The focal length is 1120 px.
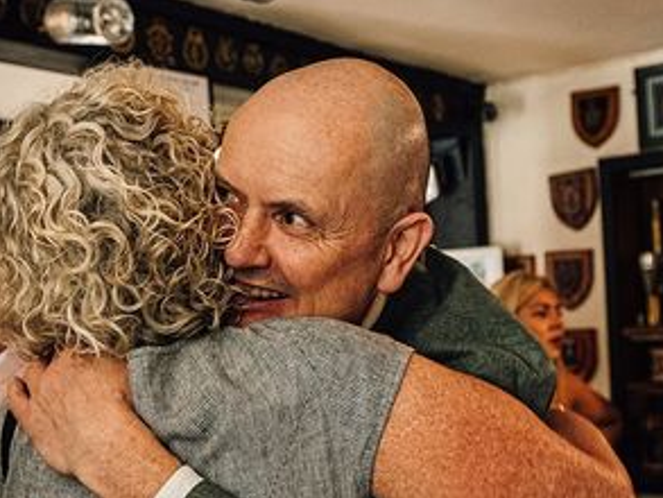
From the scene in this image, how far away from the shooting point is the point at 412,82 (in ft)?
18.5

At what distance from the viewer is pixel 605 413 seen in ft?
14.1

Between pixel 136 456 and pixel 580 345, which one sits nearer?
pixel 136 456

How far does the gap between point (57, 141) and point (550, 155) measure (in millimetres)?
5033

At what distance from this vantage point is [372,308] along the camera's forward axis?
3.91ft

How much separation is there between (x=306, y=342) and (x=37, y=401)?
0.96ft

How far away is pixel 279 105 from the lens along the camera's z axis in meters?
1.08

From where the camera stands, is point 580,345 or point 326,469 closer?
point 326,469

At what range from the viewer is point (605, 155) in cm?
565

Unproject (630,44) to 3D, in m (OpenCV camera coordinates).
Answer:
(1.39, -0.95, 5.31)

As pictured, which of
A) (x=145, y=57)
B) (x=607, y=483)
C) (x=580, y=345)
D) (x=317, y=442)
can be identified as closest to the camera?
(x=317, y=442)

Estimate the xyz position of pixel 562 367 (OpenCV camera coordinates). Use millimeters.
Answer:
(825, 427, 4026)

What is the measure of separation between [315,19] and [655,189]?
2.05 metres

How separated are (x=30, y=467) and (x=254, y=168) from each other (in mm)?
365

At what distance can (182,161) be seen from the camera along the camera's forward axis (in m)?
1.08

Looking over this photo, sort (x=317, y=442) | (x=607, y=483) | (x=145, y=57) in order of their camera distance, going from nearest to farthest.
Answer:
(x=317, y=442) → (x=607, y=483) → (x=145, y=57)

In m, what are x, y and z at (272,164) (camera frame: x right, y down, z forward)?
(-0.06, -0.08, 1.08)

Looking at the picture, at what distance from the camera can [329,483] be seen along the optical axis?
0.93m

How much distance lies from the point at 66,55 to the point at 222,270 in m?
3.18

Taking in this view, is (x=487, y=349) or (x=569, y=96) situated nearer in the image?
(x=487, y=349)

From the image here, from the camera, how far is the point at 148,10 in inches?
168

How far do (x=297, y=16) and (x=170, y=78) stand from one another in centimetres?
69

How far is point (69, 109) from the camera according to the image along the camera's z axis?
3.50 ft
